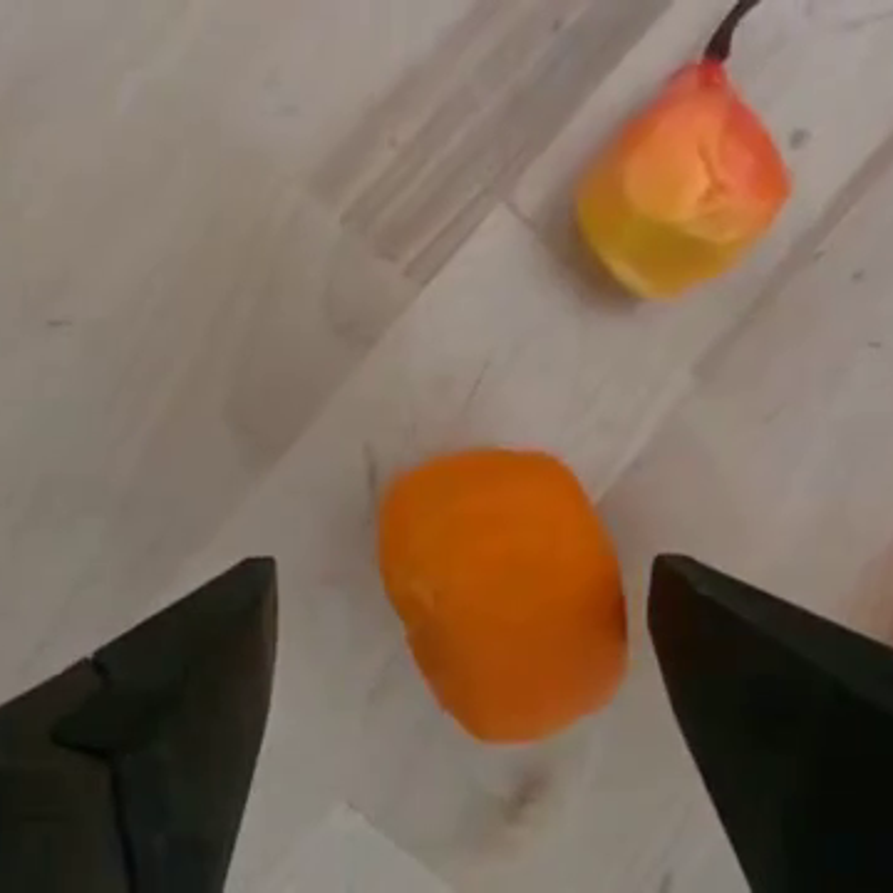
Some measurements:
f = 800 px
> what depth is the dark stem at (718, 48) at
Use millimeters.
137 mm, roughly.
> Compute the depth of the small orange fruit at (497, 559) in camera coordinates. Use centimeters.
Around 10.6 cm.
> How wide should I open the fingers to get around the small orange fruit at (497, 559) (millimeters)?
My estimate is 30 mm.
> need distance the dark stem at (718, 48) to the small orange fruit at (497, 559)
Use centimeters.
Best guess: 9.9 cm.
